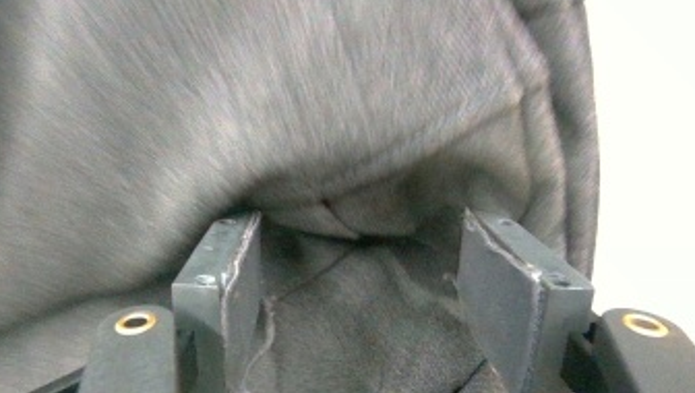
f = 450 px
Q: What depth does the camera see pixel column 346, row 48 at? Reply in plain English.
A: Seen from the camera, pixel column 346, row 48 lies at a depth of 3.4 inches.
Q: Which is farther out, pixel column 269, row 7 or pixel column 456, row 276? Reply in plain English.
A: When pixel column 269, row 7 and pixel column 456, row 276 are compared by camera distance, the farther is pixel column 456, row 276.
Q: camera distance: pixel column 528, row 245 less than pixel column 329, row 230?
A: yes
Q: How far off is pixel column 381, row 44 from whoever took this picture? Reply in plain English.
A: Pixel column 381, row 44 lies at roughly 3.4 inches from the camera.
